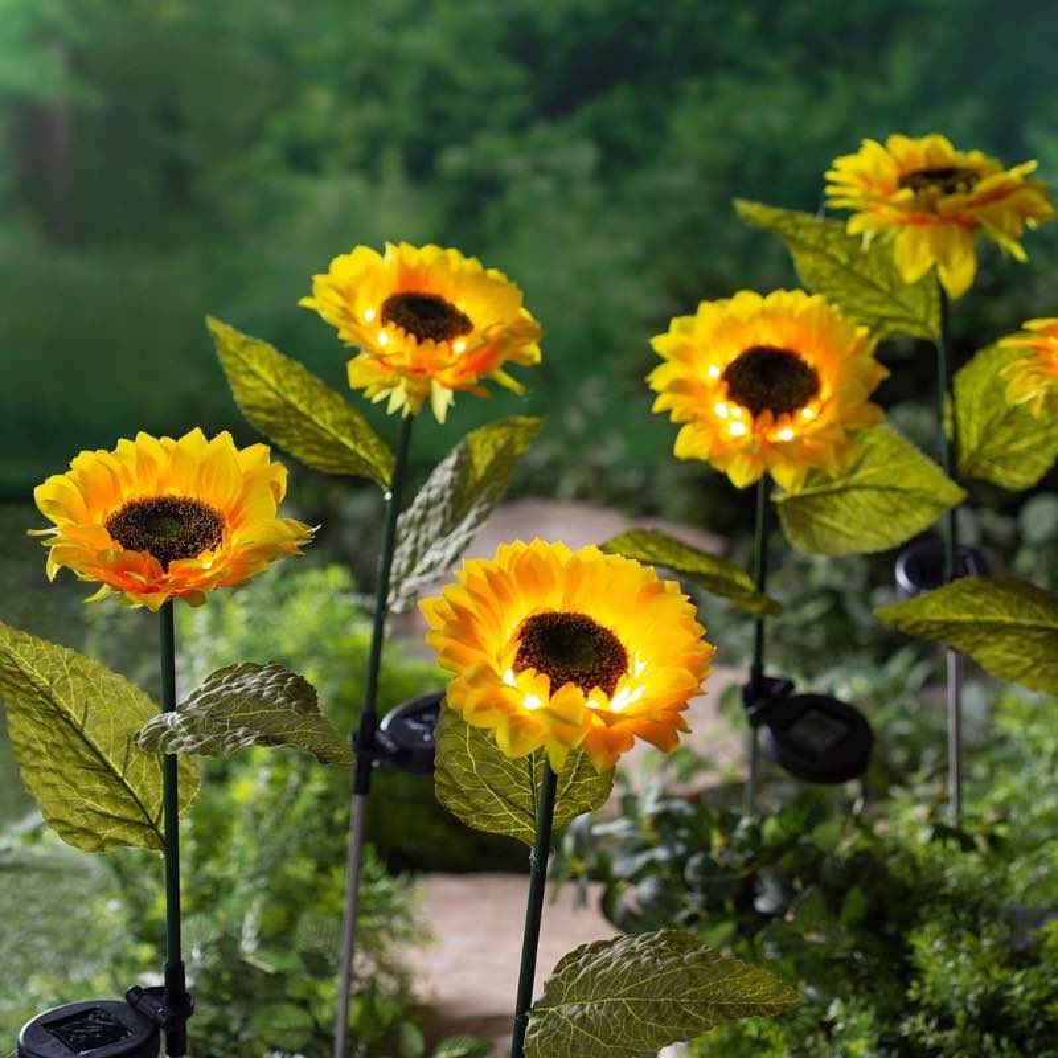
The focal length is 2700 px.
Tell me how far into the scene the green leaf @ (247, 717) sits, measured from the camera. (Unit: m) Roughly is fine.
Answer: ~1.4 meters
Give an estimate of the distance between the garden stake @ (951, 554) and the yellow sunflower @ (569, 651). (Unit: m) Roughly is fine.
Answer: ~0.8 meters
